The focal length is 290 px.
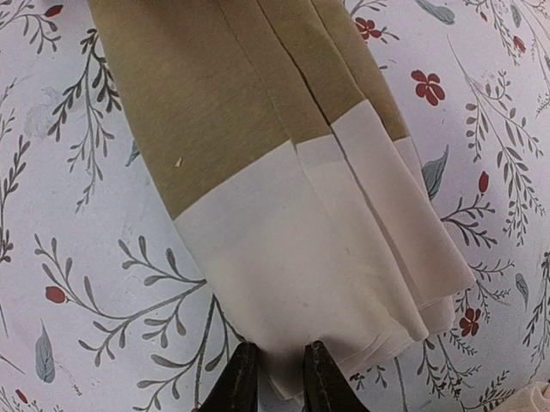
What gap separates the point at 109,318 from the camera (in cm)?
9.1

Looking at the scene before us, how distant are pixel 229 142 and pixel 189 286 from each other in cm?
5.0

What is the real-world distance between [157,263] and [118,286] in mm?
19

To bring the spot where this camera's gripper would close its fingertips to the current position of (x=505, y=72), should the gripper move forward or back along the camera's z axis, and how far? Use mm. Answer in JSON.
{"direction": "forward", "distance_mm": 18}

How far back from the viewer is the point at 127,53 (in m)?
0.089

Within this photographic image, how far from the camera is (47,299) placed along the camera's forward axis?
0.290 ft

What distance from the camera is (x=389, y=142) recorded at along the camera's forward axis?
3.72 inches

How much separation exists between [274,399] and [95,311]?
0.247 feet

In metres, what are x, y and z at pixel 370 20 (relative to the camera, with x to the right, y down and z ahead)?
(0.041, -0.079, 0.105)

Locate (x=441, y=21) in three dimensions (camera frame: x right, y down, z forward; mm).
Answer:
(81, -90, 109)

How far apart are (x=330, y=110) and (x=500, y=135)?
0.090m

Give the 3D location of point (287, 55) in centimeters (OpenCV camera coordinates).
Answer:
(0.4, -5.1, 9.2)

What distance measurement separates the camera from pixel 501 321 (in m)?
0.105

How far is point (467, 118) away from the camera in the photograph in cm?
10.7

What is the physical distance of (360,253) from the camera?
0.094m

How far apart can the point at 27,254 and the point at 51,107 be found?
6.1 cm

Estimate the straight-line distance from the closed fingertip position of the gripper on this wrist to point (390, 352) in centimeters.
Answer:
4.3

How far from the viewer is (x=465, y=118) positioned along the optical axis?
4.20 inches

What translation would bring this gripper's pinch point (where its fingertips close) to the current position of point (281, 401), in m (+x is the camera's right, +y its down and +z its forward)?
(0.000, 0.023, 0.001)

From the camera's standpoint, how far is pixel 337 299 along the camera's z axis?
93 millimetres

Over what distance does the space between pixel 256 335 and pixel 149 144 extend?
0.238ft

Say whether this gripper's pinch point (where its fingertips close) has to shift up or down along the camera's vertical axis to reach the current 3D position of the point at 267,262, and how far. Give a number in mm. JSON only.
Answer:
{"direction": "up", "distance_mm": 34}
